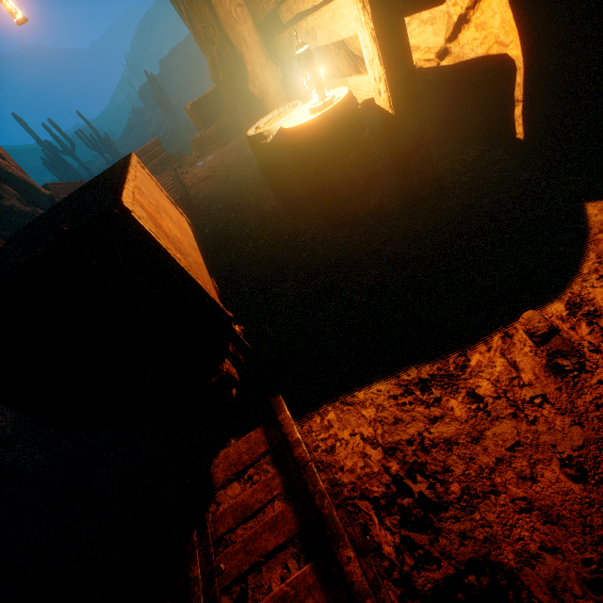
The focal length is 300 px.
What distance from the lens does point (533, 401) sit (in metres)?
1.33

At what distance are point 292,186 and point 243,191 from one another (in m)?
2.10

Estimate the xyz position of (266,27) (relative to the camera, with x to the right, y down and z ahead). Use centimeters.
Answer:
(-52, -399, 440)

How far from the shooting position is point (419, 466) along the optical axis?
1.33m

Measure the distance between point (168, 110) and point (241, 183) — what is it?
20.7 meters

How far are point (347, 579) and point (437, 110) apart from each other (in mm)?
3684

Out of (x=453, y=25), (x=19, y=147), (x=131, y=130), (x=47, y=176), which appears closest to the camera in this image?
(x=453, y=25)

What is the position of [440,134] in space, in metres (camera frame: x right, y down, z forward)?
(1.45, -1.74, 3.14)

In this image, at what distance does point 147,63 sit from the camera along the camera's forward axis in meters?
72.5

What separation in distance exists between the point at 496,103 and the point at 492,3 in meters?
0.70

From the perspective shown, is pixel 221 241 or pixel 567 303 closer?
pixel 567 303

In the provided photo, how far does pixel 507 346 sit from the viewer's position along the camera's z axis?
154cm

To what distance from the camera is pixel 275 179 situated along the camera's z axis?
9.86 ft

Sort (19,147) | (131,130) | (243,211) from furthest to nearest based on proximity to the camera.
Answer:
(19,147) > (131,130) > (243,211)

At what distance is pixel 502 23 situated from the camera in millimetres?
2043

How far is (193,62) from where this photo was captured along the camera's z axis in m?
29.9

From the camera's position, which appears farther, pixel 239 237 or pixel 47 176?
pixel 47 176

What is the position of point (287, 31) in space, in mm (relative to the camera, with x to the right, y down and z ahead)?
(-146, -2880, 3217)

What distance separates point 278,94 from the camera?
4051 millimetres

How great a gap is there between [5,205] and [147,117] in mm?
32486

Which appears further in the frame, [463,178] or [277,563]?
[463,178]

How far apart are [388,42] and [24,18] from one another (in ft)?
26.4

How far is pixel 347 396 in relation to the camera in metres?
1.74
